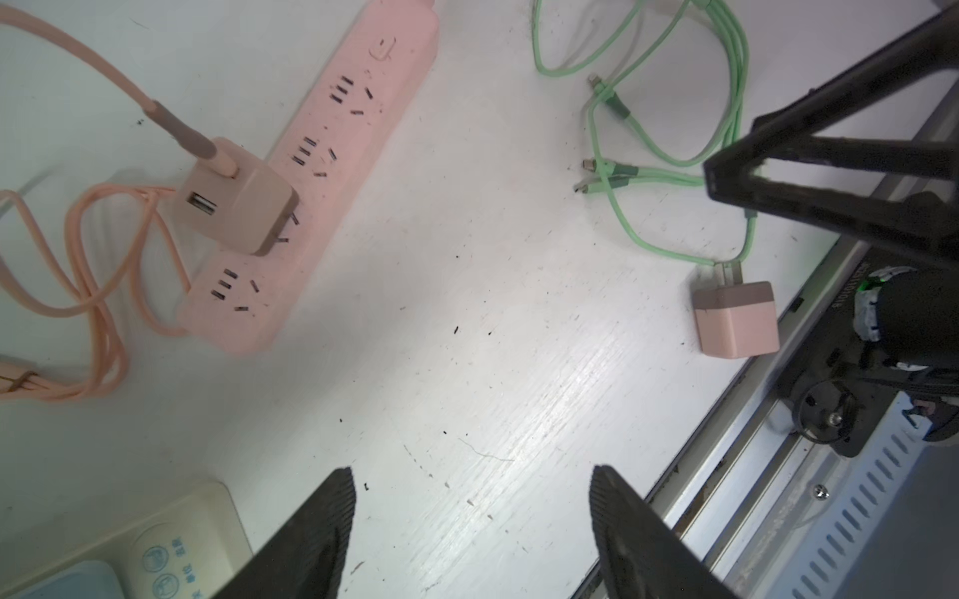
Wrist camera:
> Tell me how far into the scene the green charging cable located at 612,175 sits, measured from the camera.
That's 0.243 meters.
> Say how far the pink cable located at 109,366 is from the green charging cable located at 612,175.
Around 0.344 meters, point to point.
